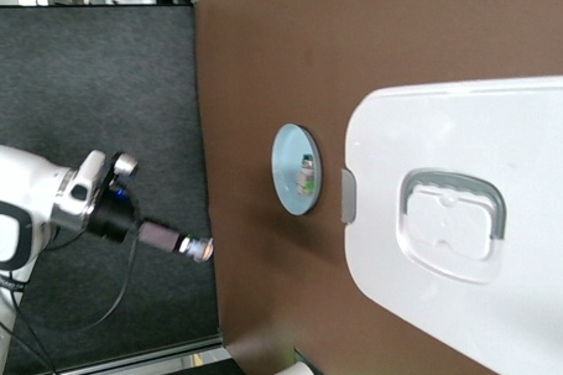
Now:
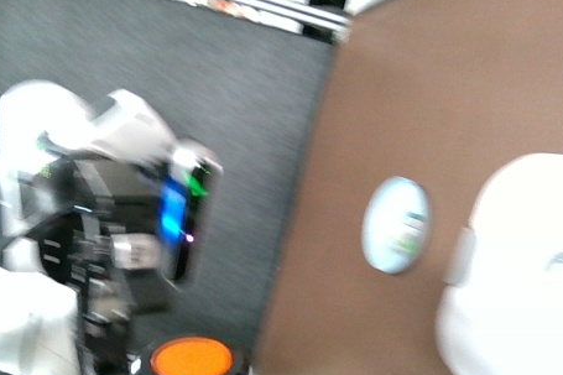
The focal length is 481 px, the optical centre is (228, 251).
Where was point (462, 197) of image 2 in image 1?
[340, 130]
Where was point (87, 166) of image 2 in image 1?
moved
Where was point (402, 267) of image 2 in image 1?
[309, 206]
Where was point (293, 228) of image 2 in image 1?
[212, 194]
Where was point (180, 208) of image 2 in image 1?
moved
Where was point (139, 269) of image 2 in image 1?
moved
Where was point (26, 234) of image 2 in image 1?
moved
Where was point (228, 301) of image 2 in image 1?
[176, 281]
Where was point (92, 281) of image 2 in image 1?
moved
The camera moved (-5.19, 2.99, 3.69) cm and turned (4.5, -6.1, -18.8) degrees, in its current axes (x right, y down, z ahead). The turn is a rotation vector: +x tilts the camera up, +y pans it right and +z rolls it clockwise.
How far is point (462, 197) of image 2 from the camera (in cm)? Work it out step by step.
Same point in image 1: (340, 130)
Lens distortion: small
Without the rotation = (340, 130) rotated by (-4.5, 6.1, 18.8) degrees = (421, 217)
Disparity in x = 421 − 462 = -41 px
Pixels from centre = 421 − 228 = 193 px
Depth = (focal length × move right − pixels from centre × move ahead) / disparity = (481 × (-5.19) − 193 × 3.69) / (-41) = (-2496.39 − 712.17) / (-41) = -3208.56 / (-41) = 78.3 cm
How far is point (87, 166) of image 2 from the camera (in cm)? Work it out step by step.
Same point in image 1: it moved, so can't triangulate
Depth ≈ 32.4 cm
